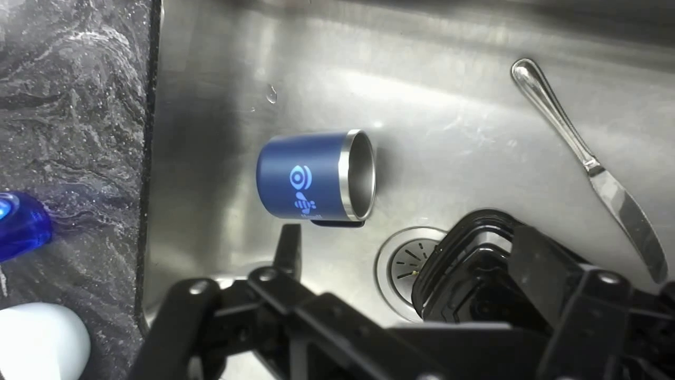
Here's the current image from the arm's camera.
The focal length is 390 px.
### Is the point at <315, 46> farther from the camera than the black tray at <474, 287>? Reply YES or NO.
YES.

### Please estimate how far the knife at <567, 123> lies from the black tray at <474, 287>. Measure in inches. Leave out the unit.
6.7

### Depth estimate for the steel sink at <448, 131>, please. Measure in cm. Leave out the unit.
39.4

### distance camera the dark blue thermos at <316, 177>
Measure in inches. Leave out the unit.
14.8

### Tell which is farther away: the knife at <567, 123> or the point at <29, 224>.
point at <29, 224>

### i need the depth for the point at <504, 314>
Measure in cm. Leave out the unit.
35.9

